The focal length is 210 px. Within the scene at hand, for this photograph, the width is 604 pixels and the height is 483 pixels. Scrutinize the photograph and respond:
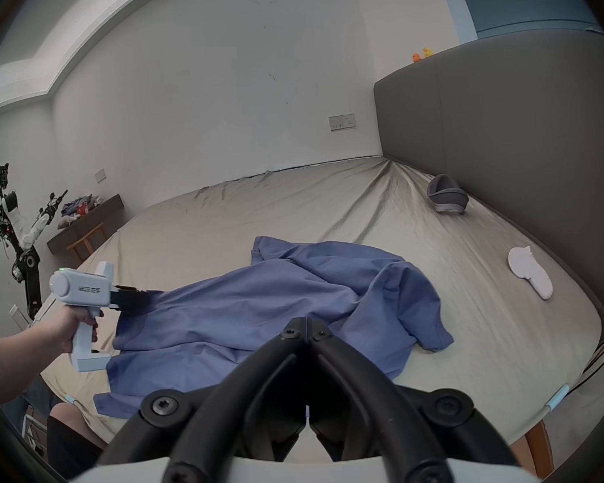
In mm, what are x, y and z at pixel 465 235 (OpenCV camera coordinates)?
(384, -10, 385)

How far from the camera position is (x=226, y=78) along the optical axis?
1021mm

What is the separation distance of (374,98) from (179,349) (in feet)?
4.977

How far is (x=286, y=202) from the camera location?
0.784 metres

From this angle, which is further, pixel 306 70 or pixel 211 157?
pixel 211 157

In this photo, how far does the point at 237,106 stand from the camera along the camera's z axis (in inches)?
44.41

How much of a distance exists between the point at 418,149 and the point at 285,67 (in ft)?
3.179

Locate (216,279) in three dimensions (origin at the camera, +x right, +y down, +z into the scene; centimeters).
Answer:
(-17.1, 7.6, 38.8)

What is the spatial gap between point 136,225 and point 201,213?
0.630 meters

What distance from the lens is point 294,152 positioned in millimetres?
1308

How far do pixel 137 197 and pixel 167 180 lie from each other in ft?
1.356

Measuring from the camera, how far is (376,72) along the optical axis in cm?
98.6

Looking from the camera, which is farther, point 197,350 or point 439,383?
point 197,350

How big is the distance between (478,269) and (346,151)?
1.206m

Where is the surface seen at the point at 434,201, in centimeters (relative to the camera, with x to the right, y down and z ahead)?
(37.5, -11.0, 49.7)

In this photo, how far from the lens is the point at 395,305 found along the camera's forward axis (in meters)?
0.235

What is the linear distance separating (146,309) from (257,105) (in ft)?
4.236

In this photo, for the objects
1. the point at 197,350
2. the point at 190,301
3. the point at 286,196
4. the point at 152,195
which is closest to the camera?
the point at 197,350

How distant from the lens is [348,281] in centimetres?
29.7

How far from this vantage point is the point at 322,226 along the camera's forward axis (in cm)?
56.3

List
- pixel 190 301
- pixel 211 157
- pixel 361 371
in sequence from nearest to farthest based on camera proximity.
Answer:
pixel 361 371 < pixel 190 301 < pixel 211 157

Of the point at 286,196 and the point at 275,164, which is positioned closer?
the point at 286,196

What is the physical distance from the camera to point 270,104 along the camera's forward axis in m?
1.134
